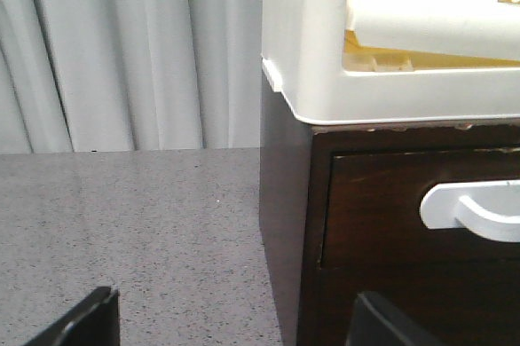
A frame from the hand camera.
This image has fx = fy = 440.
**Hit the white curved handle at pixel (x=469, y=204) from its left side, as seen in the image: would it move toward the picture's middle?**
No.

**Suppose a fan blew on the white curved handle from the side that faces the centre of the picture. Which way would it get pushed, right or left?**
Right.

